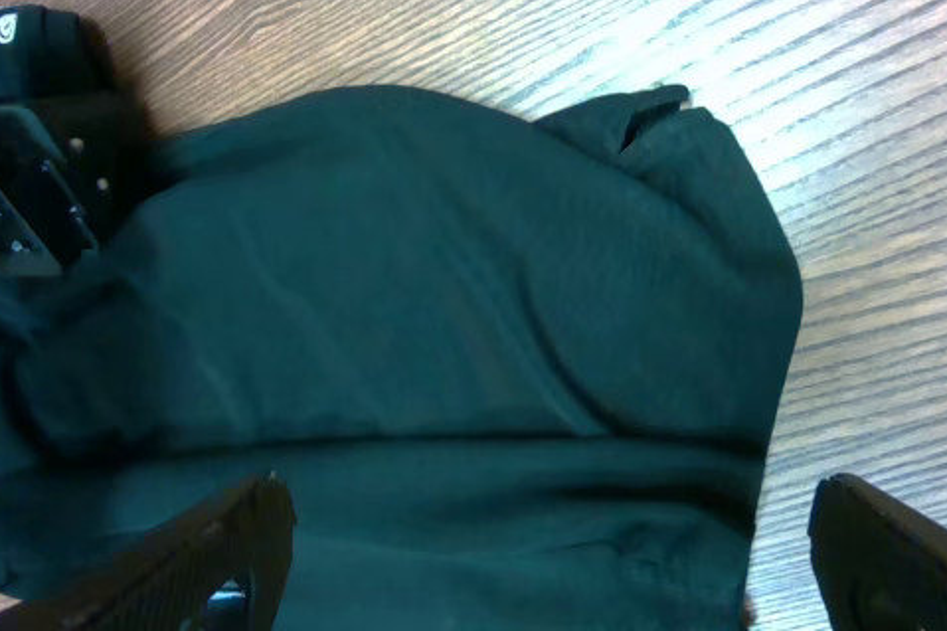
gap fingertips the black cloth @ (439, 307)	8.5 in
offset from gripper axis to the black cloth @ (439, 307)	left 2.1 in, down 2.8 in
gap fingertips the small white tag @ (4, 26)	15.7 in
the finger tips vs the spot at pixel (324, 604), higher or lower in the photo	higher
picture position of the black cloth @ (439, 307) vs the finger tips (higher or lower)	higher
